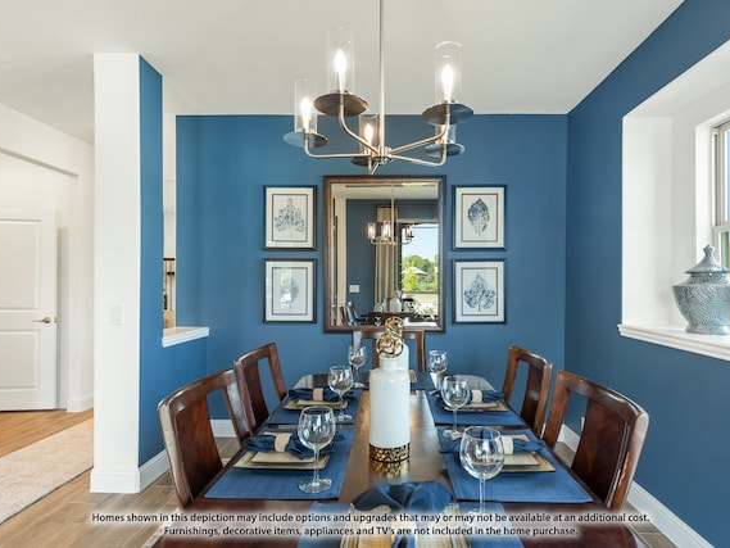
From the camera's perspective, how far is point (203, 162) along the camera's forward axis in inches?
139

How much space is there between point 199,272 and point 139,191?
3.32 ft

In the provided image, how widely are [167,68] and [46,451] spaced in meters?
2.84

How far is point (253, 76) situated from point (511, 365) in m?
2.38

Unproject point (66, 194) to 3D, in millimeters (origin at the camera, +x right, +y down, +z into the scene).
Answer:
(-2948, -786, 4334)

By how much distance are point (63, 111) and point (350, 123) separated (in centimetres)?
230

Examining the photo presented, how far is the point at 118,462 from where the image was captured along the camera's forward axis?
103 inches

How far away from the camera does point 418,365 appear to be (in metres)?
2.71

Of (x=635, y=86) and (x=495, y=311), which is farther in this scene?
(x=495, y=311)

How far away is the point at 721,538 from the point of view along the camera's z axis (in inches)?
70.1

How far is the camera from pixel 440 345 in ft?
11.3

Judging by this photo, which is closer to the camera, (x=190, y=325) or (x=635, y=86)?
(x=635, y=86)

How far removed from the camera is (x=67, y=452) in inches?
126

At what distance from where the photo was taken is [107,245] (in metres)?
2.62

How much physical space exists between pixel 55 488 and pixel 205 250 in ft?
5.93

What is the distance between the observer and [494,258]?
3437 millimetres

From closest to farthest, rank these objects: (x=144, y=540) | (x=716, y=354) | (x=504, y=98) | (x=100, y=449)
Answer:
(x=716, y=354)
(x=144, y=540)
(x=100, y=449)
(x=504, y=98)

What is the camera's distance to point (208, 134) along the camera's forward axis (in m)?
3.53

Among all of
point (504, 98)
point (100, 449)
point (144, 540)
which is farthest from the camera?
point (504, 98)

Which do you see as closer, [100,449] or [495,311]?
[100,449]

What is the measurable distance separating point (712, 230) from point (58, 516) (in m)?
3.83

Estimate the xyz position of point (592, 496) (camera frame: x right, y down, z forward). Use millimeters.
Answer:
(554, 541, 1052)

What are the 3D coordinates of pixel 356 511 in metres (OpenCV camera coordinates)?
(-0.02, 0.50, 0.92)
